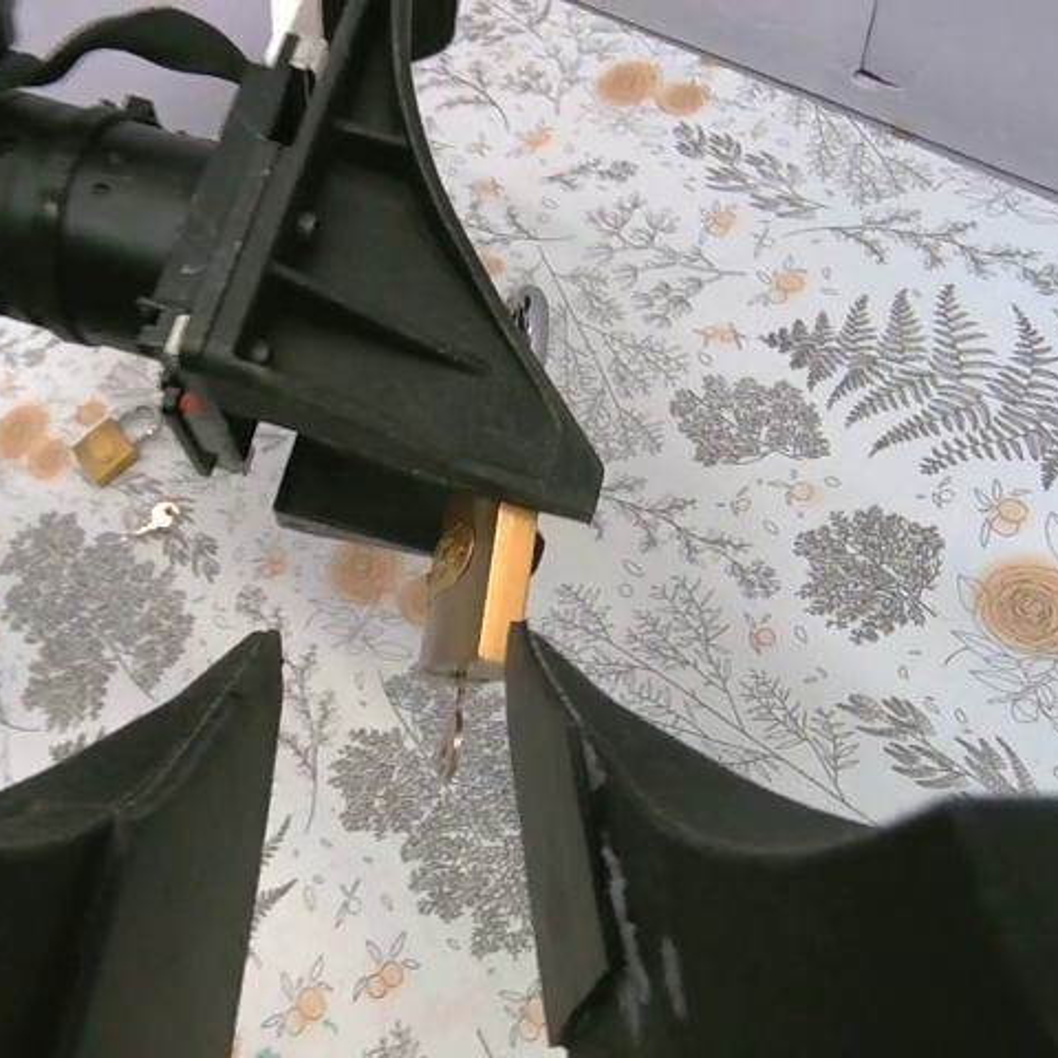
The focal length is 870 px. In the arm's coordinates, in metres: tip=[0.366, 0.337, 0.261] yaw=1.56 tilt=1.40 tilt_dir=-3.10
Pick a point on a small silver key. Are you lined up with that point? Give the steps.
Small silver key: at (164, 516)
Where the gripper would land if it went straight down: (577, 869)
Offset right in the image: about -0.216 m
Offset up in the image: about 0.200 m
Image right, in the arm's axes = (cos(yaw), sin(yaw)) = (cos(1.56), sin(1.56)) = (0.011, 1.000)
Image up, in the arm's axes = (-sin(yaw), cos(yaw)) = (-1.000, 0.011)
Move = offset right * image right + offset up * image up = -0.216 * (0.011, 1.000) + 0.200 * (-1.000, 0.011) = (-0.202, -0.214) m
Target = tip + move = (0.366, 0.337) + (-0.202, -0.214) = (0.164, 0.123) m
Distance to move = sqrt((-0.202)^2 + (-0.214)^2) = 0.294 m
Lined up (within 0.02 m)? 0.294 >= 0.02, so no
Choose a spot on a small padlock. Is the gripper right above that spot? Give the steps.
Small padlock: at (104, 450)
Where the gripper would land if it went straight down: (577, 869)
Offset right in the image: about -0.257 m
Offset up in the image: about 0.247 m
Image right, in the arm's axes = (cos(yaw), sin(yaw)) = (cos(1.56), sin(1.56)) = (0.011, 1.000)
Image up, in the arm's axes = (-sin(yaw), cos(yaw)) = (-1.000, 0.011)
Move = offset right * image right + offset up * image up = -0.257 * (0.011, 1.000) + 0.247 * (-1.000, 0.011) = (-0.250, -0.254) m
Target = tip + move = (0.366, 0.337) + (-0.250, -0.254) = (0.116, 0.083) m
Distance to move = sqrt((-0.250)^2 + (-0.254)^2) = 0.356 m
Lined up (within 0.02 m)? 0.356 >= 0.02, so no
